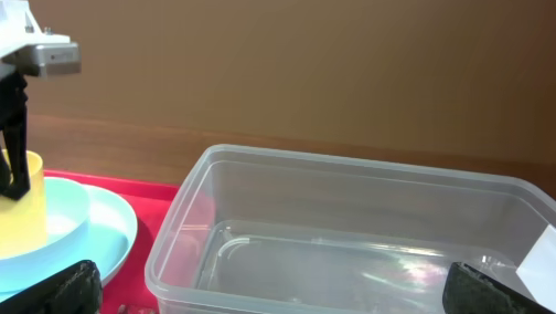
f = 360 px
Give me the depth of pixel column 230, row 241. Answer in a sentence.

It's 371 millimetres away.

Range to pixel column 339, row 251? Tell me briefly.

Approximately 373 millimetres.

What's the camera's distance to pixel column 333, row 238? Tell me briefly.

Around 382 millimetres.

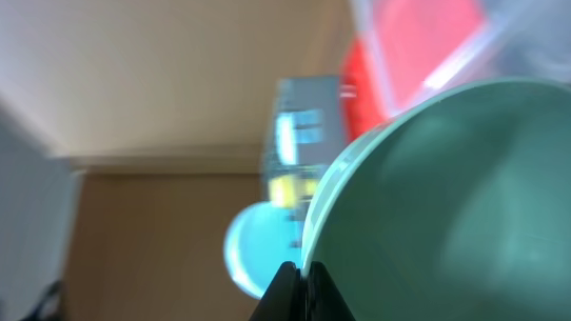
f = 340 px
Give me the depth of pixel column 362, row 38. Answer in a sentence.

It's 459 millimetres away.

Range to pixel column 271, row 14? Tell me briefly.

Approximately 672 millimetres.

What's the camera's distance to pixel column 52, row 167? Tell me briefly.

Around 1132 millimetres.

